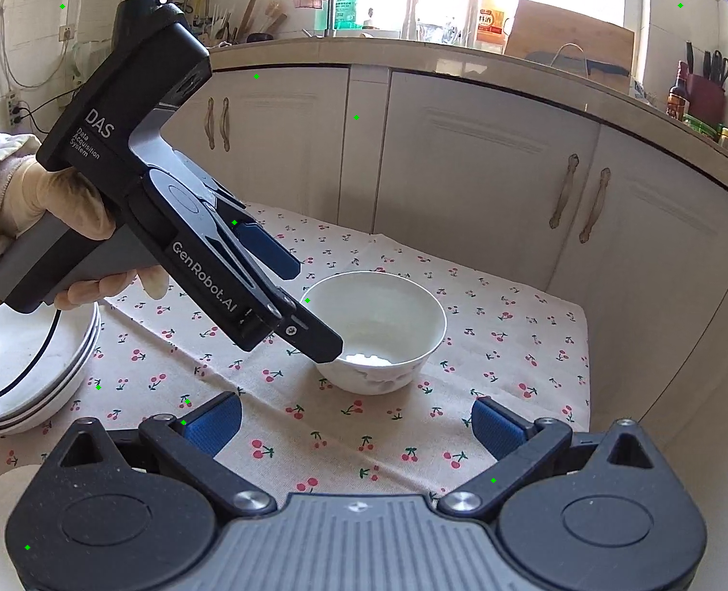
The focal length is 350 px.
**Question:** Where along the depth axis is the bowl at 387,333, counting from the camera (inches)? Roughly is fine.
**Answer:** Approx. 12 in.

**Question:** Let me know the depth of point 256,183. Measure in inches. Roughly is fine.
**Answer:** Approx. 33 in.

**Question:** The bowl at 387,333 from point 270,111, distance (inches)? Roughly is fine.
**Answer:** Approx. 25 in.

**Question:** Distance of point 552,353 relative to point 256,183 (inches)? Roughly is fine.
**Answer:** Approx. 30 in.

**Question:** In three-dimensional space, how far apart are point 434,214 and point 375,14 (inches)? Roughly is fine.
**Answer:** Approx. 34 in.

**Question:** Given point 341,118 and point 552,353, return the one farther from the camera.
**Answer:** Point 341,118.

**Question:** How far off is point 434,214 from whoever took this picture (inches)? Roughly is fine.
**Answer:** Approx. 26 in.

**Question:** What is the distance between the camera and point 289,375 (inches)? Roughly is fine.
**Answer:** Approx. 10 in.

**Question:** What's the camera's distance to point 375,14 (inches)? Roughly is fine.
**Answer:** Approx. 37 in.

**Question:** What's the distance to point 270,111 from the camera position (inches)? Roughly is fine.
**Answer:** Approx. 28 in.

